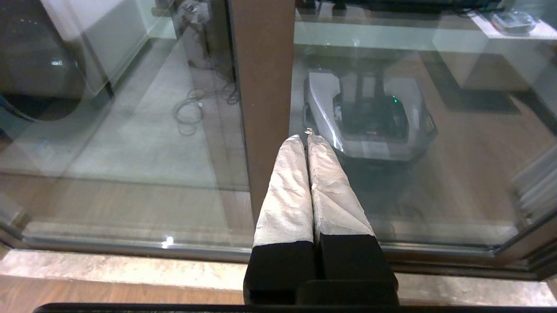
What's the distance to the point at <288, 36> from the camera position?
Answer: About 16.0 cm.
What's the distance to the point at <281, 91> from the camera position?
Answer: About 19.2 cm.
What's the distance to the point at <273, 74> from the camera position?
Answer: About 18.1 cm.
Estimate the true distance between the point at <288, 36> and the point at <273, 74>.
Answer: About 2.7 cm.
